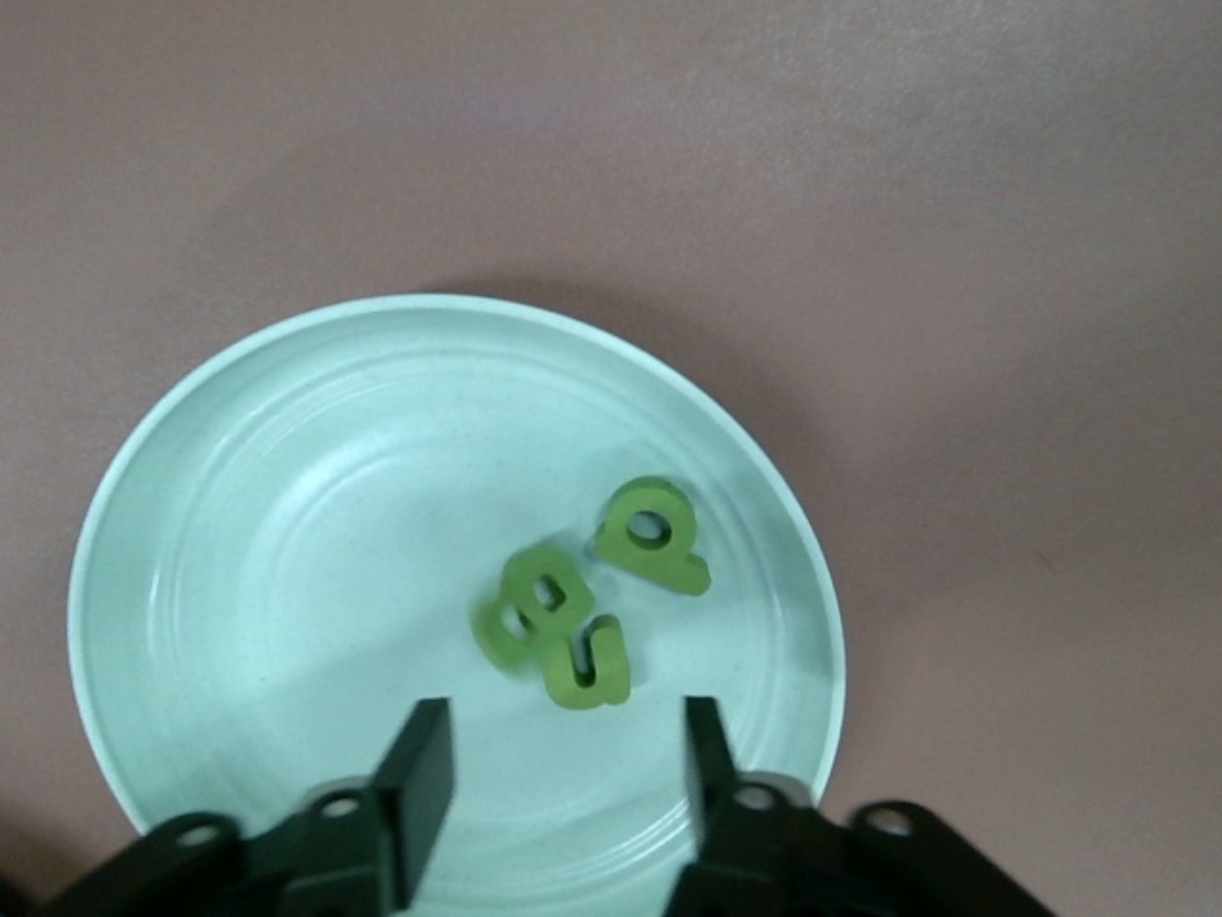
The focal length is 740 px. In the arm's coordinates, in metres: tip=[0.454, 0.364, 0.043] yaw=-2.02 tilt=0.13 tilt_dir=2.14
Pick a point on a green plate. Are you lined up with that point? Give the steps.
Green plate: pixel (249, 574)
Going straight down, the gripper lands at: (581, 656)
Error right in the image ~ -0.095 m
Error up in the image ~ 0.018 m
Image right, in the arm's axes = (cos(yaw), sin(yaw)) = (cos(-2.02), sin(-2.02)) = (-0.434, -0.901)
Image up, in the arm's axes = (-sin(yaw), cos(yaw)) = (0.901, -0.434)
Move = error right * image right + error up * image up = -0.095 * (-0.434, -0.901) + 0.018 * (0.901, -0.434) = (0.057, 0.078) m
New position = tip + move = (0.454, 0.364) + (0.057, 0.078) = (0.511, 0.442) m
Length of the move = sqrt(0.057**2 + 0.078**2) = 0.097 m
Lined up (within 0.02 m)? 0.097 >= 0.02, so no
